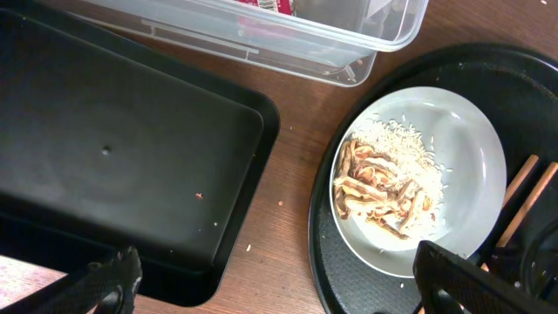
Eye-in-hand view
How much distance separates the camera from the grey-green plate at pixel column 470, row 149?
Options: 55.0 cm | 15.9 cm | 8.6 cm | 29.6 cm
29.6 cm
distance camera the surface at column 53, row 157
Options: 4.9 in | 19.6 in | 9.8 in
9.8 in
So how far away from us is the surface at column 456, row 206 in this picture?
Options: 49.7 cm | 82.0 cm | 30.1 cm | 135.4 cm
30.1 cm
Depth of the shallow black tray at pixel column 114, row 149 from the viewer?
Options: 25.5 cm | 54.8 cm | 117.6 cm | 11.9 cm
25.5 cm
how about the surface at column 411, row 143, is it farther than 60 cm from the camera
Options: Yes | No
No
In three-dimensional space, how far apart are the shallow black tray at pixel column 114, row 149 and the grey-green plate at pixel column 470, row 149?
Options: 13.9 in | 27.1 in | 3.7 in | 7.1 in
13.9 in
